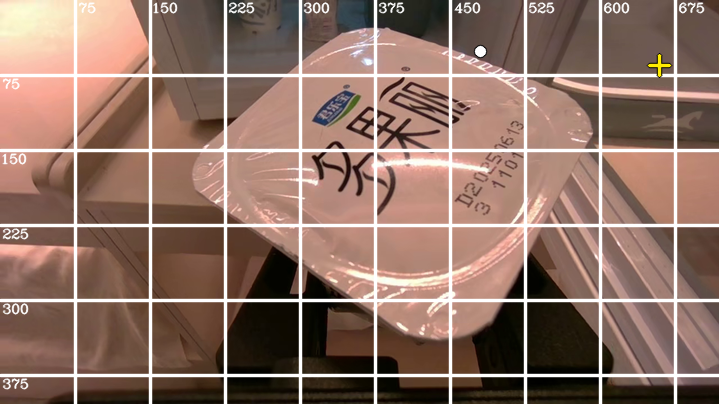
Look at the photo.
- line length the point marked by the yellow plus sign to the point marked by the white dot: 35.3 cm
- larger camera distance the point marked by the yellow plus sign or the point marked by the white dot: the point marked by the yellow plus sign
